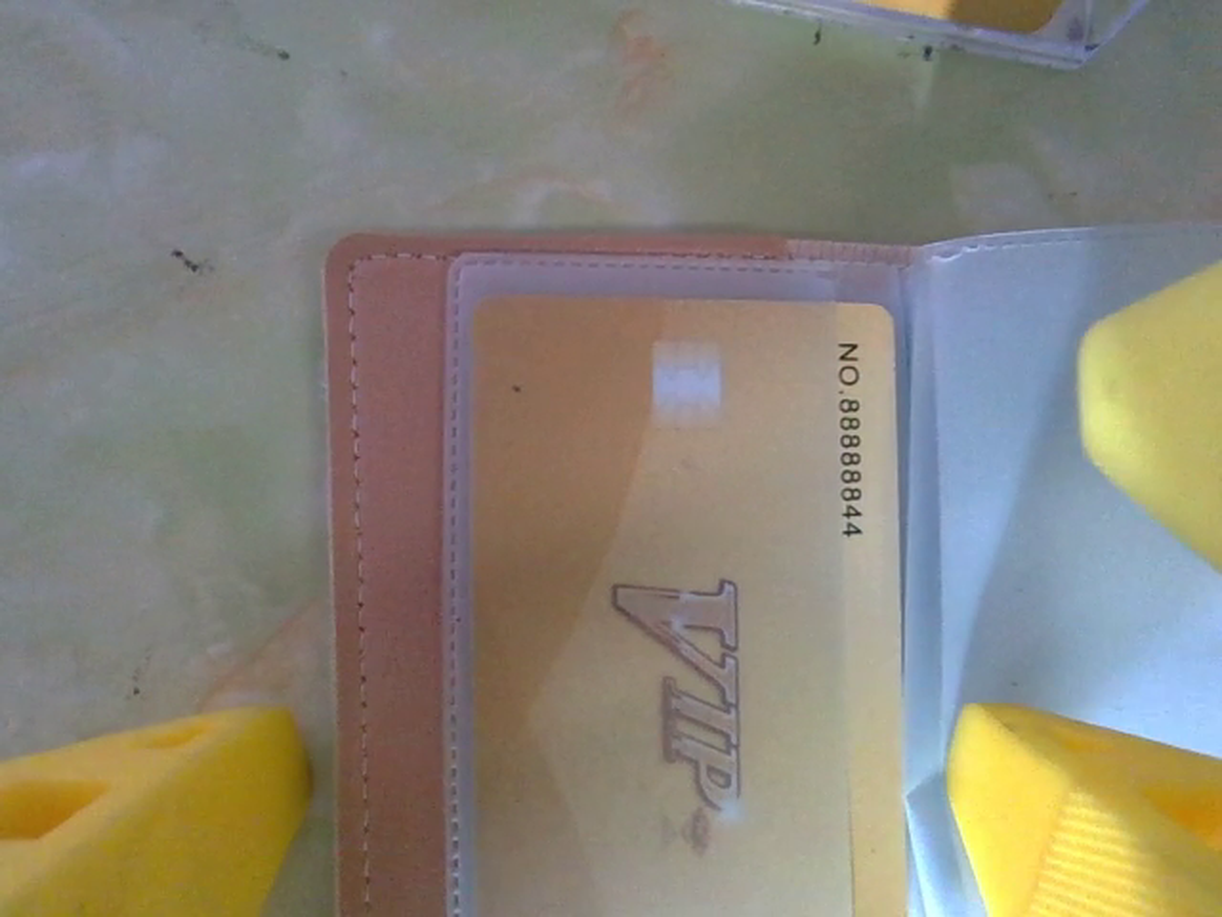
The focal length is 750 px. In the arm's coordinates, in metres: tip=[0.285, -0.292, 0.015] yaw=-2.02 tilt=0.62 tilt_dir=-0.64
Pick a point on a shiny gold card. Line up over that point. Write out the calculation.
Shiny gold card: at (650, 631)
Spot straight below the gripper: (619, 692)
Gap right in the picture ≈ 0.004 m
Gap up in the picture ≈ 0.008 m
Picture right, in the arm's axes = (cos(yaw), sin(yaw)) = (cos(-2.02), sin(-2.02)) = (-0.434, -0.901)
Picture up, in the arm's axes = (-sin(yaw), cos(yaw)) = (0.901, -0.434)
Move = gap right * picture right + gap up * picture up = 0.004 * (-0.434, -0.901) + 0.008 * (0.901, -0.434) = (0.005, -0.007) m
New position = tip + move = (0.285, -0.292) + (0.005, -0.007) = (0.290, -0.299) m
Length of the move = sqrt(0.005^2 + (-0.007)^2) = 0.009 m
Lined up before the move (within 0.02 m)? 0.009 < 0.02, so yes
